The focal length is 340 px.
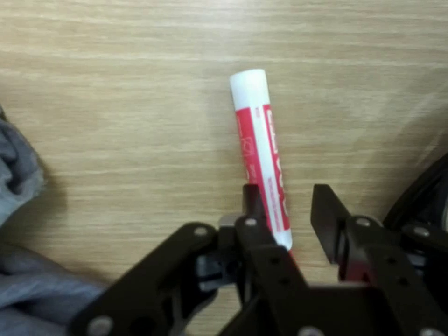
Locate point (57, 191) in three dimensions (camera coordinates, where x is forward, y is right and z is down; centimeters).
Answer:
(18.8, -9.1, 1.3)

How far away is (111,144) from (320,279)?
13.6cm

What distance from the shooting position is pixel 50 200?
0.188 m

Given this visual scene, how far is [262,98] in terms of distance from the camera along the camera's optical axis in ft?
0.554

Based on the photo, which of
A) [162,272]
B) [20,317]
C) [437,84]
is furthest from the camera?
[437,84]

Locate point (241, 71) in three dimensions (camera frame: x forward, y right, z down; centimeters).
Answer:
(18.1, 0.9, -5.1)

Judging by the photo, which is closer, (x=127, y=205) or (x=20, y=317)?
(x=20, y=317)

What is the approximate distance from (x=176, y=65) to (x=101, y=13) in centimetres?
4.8

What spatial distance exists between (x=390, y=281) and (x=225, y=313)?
12.0 cm

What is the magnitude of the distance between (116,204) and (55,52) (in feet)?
0.286

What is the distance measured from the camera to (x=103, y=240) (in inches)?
7.41

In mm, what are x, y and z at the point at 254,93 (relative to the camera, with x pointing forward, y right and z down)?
(168, 15, -37)

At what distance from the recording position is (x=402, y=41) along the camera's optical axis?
0.177 metres

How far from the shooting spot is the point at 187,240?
0.114 metres

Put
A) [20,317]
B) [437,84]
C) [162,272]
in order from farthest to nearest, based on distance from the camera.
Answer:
[437,84], [20,317], [162,272]

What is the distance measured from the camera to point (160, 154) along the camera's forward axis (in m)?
0.185

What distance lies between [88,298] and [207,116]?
0.109 metres

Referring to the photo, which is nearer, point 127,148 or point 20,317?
point 20,317

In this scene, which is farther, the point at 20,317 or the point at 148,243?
the point at 148,243

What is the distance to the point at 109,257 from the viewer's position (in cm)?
18.9

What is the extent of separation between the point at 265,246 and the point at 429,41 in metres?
0.148

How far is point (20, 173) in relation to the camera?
0.170 m

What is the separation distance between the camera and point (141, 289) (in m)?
0.091
